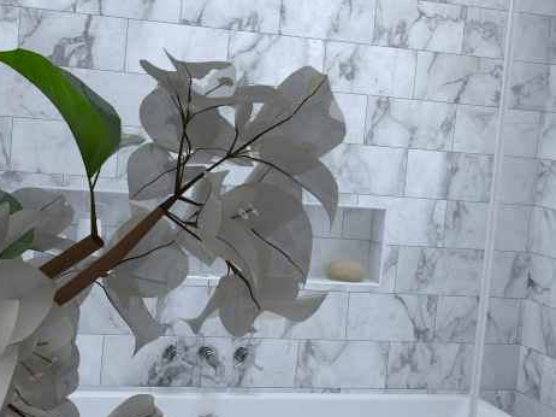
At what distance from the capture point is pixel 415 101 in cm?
540

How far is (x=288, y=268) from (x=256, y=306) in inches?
1.2

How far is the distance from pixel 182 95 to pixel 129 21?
5.24 meters

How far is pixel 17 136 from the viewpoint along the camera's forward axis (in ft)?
17.3

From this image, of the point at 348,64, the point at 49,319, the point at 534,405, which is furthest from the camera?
the point at 348,64

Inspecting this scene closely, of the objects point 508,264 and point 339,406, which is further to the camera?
point 508,264

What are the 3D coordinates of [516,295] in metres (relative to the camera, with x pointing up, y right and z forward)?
(-0.41, 1.11, 5.05)

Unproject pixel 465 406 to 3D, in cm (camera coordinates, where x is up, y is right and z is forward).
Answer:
(-87, 82, 475)

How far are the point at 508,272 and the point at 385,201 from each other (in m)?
0.67

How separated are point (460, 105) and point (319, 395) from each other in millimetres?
1656

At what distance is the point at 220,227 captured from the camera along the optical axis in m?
0.38

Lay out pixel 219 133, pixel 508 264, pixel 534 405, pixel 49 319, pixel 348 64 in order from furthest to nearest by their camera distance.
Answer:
pixel 348 64 > pixel 508 264 > pixel 534 405 > pixel 219 133 > pixel 49 319

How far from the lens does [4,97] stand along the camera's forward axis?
17.5 feet

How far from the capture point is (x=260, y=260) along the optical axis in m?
0.39

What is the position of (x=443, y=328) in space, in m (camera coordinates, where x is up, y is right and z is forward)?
(-0.55, 0.76, 4.96)

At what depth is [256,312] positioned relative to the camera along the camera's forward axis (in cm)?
38

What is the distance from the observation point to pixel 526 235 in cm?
516

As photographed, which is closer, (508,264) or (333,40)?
(508,264)

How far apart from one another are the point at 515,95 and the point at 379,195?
0.89 metres

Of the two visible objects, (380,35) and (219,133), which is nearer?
(219,133)

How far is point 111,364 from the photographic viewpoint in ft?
16.0

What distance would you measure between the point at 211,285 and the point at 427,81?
1524mm

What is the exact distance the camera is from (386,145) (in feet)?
17.4
